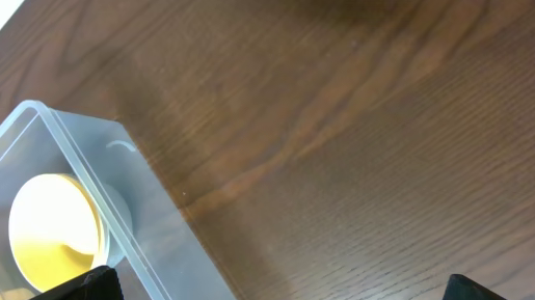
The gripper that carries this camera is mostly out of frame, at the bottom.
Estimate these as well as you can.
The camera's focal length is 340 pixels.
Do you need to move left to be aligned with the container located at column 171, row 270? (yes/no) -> Yes.
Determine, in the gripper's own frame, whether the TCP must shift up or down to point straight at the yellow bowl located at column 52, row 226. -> Down.
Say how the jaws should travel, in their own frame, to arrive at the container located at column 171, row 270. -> 4.5 inches to the left, 6.6 inches down, 8.2 inches forward.
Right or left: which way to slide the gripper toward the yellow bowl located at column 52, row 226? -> Left.
